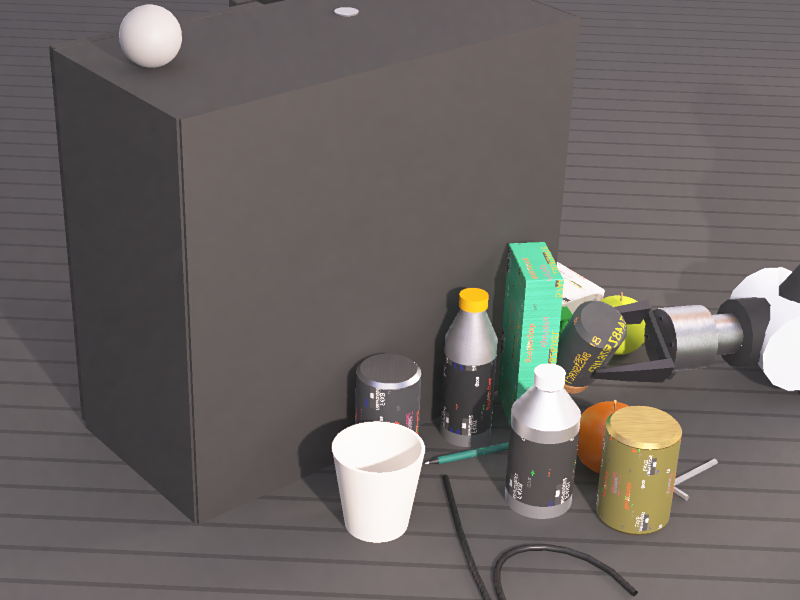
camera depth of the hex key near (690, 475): 155 cm
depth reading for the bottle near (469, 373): 154 cm
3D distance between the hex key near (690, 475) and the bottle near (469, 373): 26 cm
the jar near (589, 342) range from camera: 155 cm
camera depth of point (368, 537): 144 cm
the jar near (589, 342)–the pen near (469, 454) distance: 17 cm
